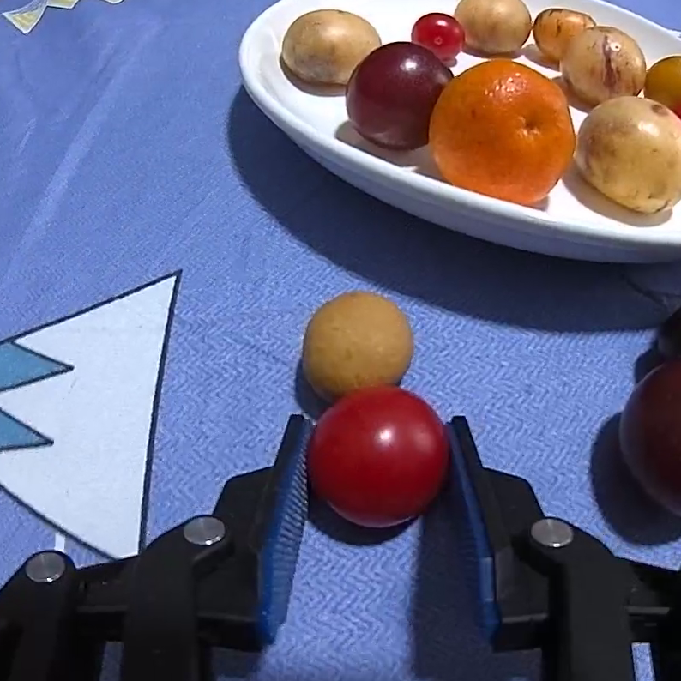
1. Sharing only one half of the picture, right or left, which half would mostly show the small round tan fruit @ <633, 151>?
A: right
B: left
A
2. Which object has less sideways clearance from the picture's left border, the small round tan fruit @ <633, 151> or the red tomato @ <376, 449>?
A: the small round tan fruit
B: the red tomato
B
3. For an observer way out past the red tomato @ <376, 449> and the small round tan fruit @ <633, 151>, facing the camera, which would be the foreground object, the red tomato @ <376, 449> or the small round tan fruit @ <633, 151>?
A: the small round tan fruit
B: the red tomato
A
4. If an ultrasonic sensor beside the lens pinged both, which echo would return first: the red tomato @ <376, 449> or the small round tan fruit @ <633, 151>?
A: the red tomato
B: the small round tan fruit
A
